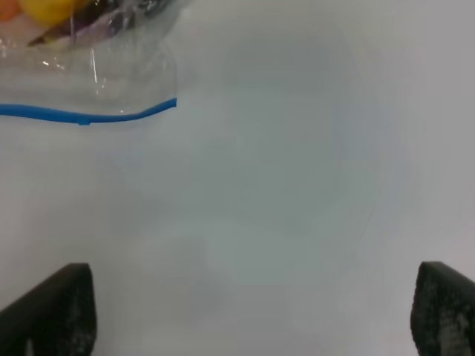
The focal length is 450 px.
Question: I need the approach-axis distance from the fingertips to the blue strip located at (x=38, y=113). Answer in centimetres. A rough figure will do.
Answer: 33 centimetres

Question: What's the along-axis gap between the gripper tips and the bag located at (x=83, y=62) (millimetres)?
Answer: 373 millimetres

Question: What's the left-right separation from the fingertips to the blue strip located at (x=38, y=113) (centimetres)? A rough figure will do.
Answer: left by 20 centimetres

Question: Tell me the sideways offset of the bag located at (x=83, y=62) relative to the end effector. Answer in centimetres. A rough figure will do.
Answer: left by 16 centimetres

